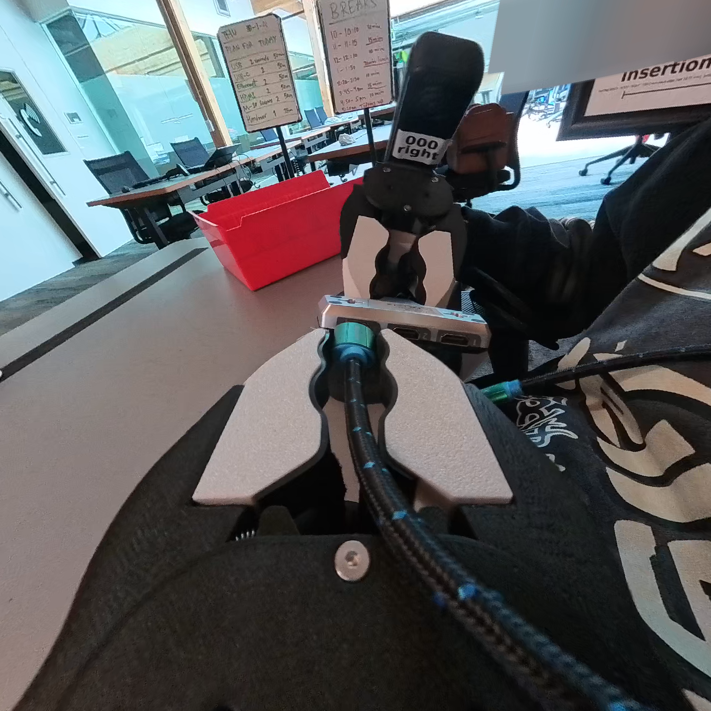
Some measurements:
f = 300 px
**Question:** If I'm looking through this camera, how far away is the grey table at [154, 346]?
**Answer:** The range from the camera to the grey table at [154, 346] is 15.1 inches.

**Question:** Guess how far the switch at [407, 321] is from the lens.
**Answer:** The switch at [407, 321] has a depth from the camera of 6.1 inches.

**Question:** When you look at this photo, can you tell me which of the two, the green HDMI plug at [351, 340] or the red bin at [277, 238], is positioned farther away from the camera that took it?
**Answer:** Out of the green HDMI plug at [351, 340] and the red bin at [277, 238], the one further from the camera is the red bin.

